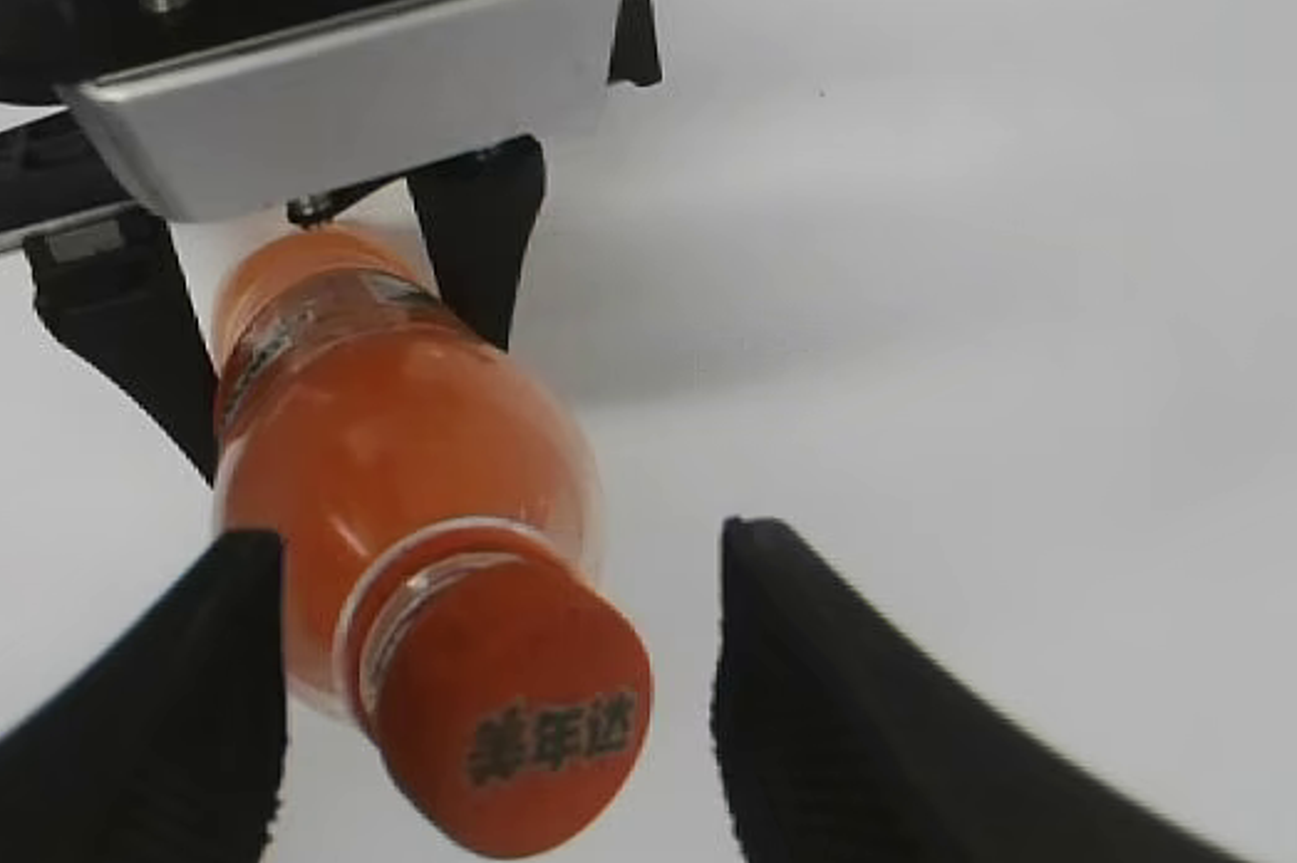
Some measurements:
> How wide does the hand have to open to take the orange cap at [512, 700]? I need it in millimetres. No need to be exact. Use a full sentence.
The width across the orange cap at [512, 700] works out to 26 mm.
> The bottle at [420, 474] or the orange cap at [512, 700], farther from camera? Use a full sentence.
Between the bottle at [420, 474] and the orange cap at [512, 700], the object deeper in the scene is the bottle.
